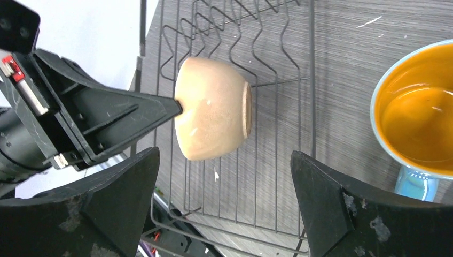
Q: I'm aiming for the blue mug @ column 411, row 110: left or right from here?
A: right
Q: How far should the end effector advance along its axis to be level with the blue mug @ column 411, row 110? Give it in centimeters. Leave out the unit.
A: 8.5
